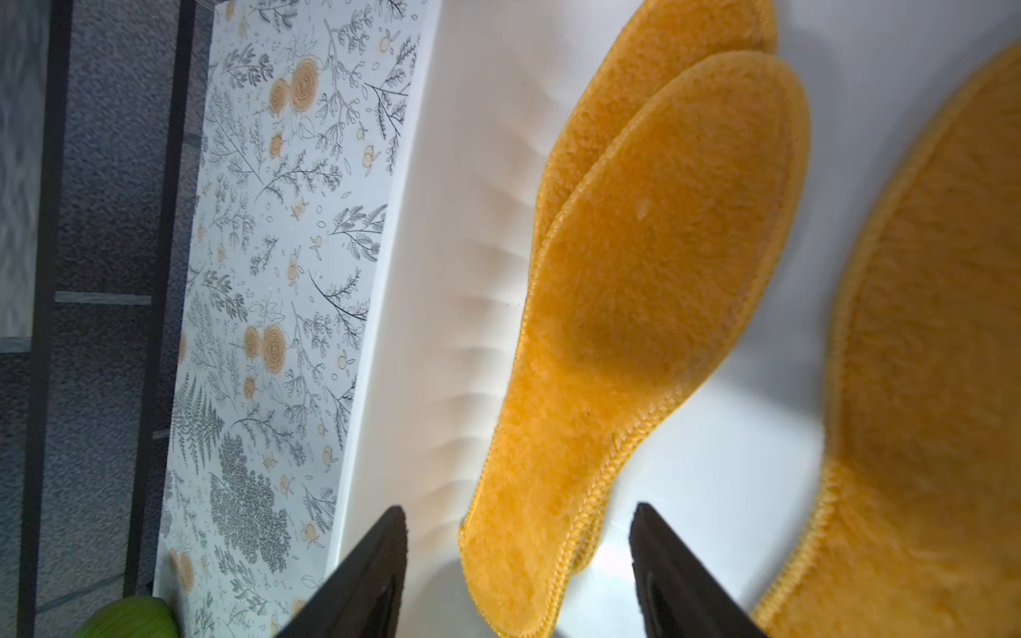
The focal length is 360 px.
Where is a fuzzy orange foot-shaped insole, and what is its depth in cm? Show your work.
Location: (668, 231)
Endpoints: (463, 568), (782, 63)
Apparent size = √((782 - 463)² + (568 - 63)²) = 597 px
Real size ≈ 22.2 cm
Depth = focal length × real size / apparent size = 360 × 22.2 / 597 = 13.4 cm
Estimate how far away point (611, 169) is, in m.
0.13
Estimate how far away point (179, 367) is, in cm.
41.2
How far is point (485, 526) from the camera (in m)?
0.17
